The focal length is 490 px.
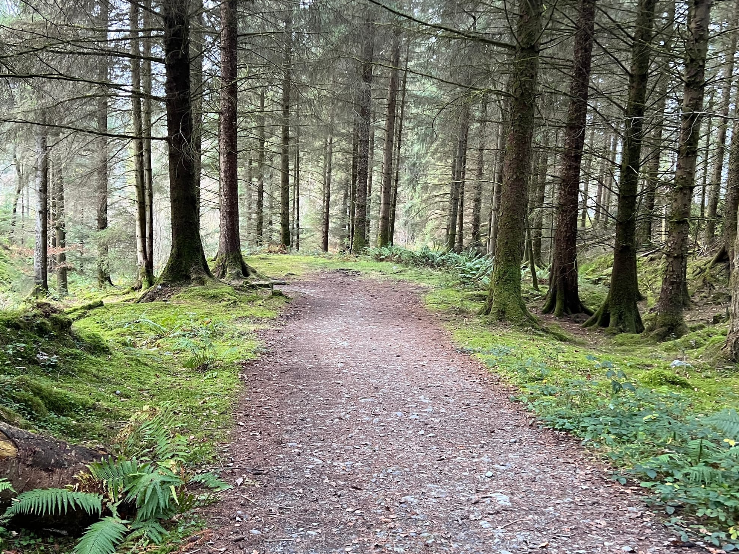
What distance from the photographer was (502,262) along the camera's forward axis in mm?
9298

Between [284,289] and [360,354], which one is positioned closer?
[360,354]

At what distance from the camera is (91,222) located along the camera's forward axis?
19.6 meters

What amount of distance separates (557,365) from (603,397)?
1.36 m

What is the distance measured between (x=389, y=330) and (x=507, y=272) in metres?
2.44

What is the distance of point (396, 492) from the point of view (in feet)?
10.9

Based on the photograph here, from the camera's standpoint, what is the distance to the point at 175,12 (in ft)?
27.4

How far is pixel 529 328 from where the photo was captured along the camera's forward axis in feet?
29.2

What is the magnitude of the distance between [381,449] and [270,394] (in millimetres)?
1755

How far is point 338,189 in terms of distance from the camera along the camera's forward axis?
30103mm

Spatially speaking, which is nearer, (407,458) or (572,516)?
(572,516)

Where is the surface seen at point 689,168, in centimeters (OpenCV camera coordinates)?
(552, -189, 916)

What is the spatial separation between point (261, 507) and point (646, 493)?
2.45 metres

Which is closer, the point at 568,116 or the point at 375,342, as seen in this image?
the point at 375,342

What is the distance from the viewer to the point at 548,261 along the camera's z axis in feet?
72.1

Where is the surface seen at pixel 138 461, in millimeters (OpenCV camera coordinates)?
(-1495, 1190, 3025)

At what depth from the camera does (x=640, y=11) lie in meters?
9.13

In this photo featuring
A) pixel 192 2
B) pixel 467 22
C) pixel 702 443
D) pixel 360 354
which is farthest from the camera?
pixel 467 22

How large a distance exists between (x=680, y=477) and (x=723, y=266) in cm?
1153

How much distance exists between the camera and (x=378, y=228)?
23662mm

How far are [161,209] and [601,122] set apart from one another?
61.7 ft

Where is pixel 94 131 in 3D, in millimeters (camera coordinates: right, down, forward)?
(-5073, -2689, 8541)

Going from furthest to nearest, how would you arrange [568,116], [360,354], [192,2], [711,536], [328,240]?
[328,240] > [568,116] > [192,2] > [360,354] > [711,536]
